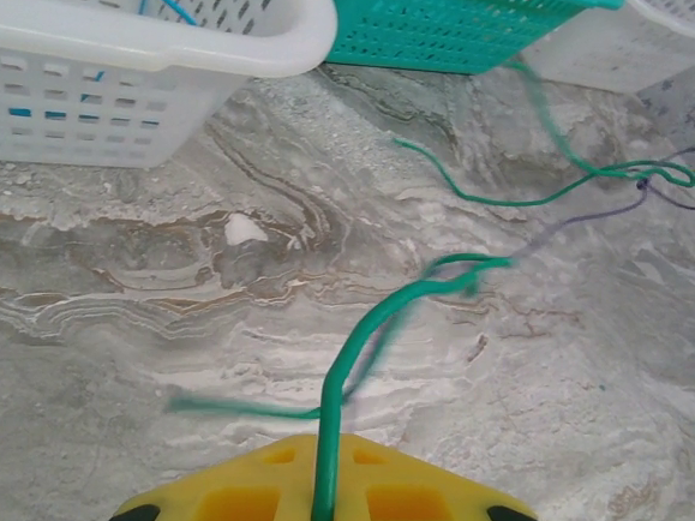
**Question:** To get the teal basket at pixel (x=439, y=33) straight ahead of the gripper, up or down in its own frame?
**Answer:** Up

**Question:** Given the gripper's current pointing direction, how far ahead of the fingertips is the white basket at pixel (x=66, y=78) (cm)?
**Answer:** 8.3 centimeters

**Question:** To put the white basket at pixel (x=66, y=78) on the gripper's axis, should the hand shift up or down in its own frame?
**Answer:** Up

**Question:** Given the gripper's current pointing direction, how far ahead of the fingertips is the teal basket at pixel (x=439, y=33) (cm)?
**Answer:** 28.9 centimeters

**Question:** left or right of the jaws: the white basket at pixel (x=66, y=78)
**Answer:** Left

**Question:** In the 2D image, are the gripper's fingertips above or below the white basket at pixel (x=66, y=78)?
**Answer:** Below

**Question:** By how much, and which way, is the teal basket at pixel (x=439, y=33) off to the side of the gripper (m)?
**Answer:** Right: 0.078 meters

